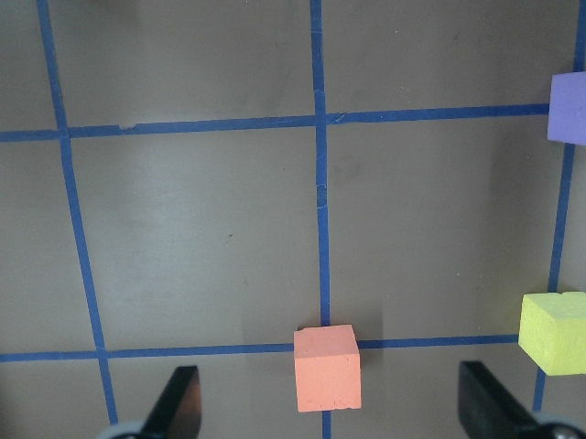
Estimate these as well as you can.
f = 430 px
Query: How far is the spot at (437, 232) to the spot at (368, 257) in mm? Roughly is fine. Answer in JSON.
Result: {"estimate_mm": 73}
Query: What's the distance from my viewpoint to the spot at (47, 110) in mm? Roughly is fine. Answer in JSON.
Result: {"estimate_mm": 398}
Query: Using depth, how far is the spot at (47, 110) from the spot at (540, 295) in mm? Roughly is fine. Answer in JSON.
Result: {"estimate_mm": 520}
